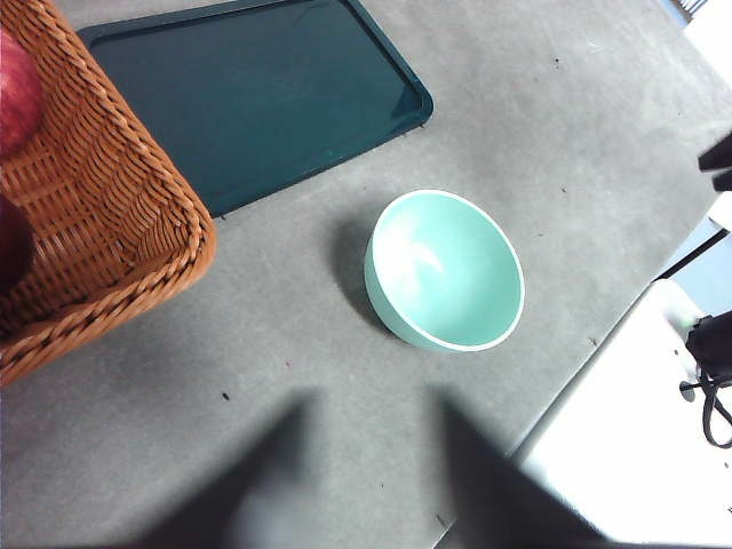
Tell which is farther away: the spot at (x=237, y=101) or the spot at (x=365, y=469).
spot at (x=237, y=101)
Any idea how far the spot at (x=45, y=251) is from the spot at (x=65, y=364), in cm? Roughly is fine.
7
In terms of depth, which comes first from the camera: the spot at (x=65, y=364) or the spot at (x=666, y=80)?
spot at (x=65, y=364)
